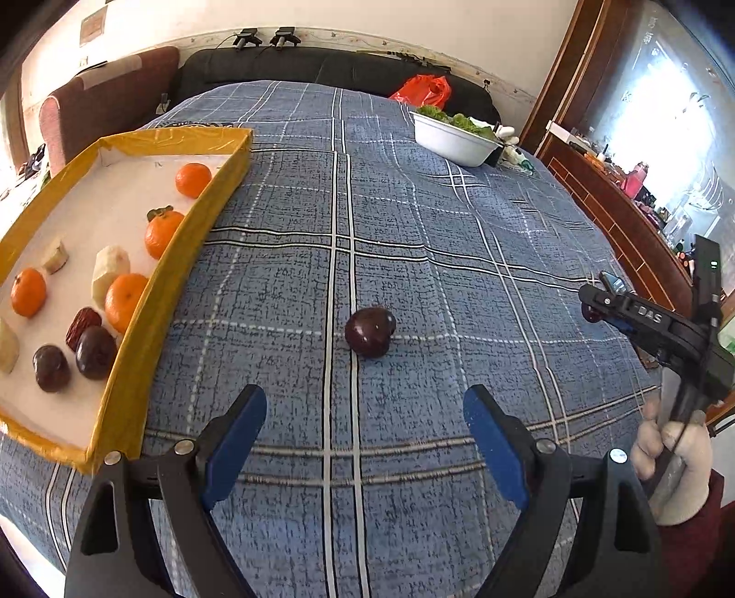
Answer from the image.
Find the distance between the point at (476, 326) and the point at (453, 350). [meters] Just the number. 0.034
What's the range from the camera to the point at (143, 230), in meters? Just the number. 0.172
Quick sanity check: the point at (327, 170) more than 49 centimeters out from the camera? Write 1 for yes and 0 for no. 0
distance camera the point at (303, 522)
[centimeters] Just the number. 9.7
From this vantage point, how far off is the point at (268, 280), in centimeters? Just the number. 17.4
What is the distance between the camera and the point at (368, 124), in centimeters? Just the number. 42.3
